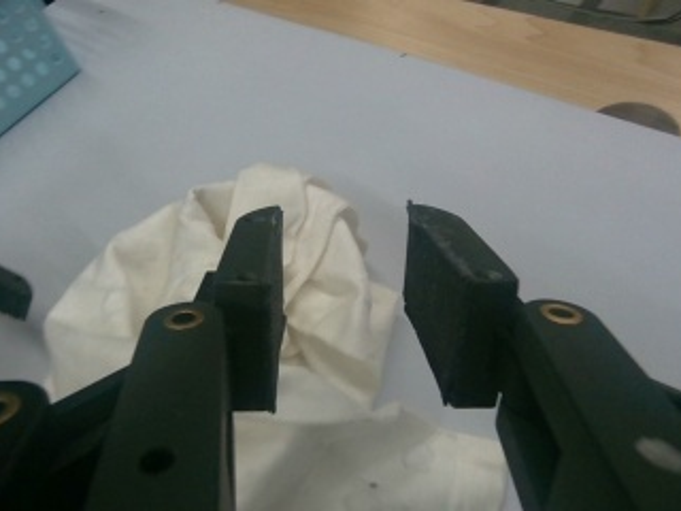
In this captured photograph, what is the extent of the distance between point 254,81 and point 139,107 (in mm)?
95

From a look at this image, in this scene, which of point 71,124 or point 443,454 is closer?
point 443,454

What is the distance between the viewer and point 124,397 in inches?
2.22

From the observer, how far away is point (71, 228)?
300 mm

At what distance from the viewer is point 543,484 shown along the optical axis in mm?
65

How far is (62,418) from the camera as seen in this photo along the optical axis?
2.38 inches

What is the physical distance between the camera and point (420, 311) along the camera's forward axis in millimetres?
100

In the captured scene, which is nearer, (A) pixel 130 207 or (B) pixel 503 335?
(B) pixel 503 335

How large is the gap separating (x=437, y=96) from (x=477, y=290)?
0.840ft

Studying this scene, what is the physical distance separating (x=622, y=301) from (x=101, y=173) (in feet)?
1.077

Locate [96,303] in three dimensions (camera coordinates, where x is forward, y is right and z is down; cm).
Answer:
(19.3, -10.5, 2.1)

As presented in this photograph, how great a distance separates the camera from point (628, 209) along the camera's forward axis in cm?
24.0

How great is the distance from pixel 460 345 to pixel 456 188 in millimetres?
196

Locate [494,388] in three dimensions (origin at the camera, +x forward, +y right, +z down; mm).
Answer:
(83, 27, 23)

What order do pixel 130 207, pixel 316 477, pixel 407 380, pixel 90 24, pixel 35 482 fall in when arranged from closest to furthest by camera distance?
pixel 35 482 → pixel 316 477 → pixel 407 380 → pixel 130 207 → pixel 90 24

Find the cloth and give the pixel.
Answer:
(139, 288)

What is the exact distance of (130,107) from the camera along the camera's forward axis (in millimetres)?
357

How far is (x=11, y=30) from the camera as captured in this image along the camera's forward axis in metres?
0.338
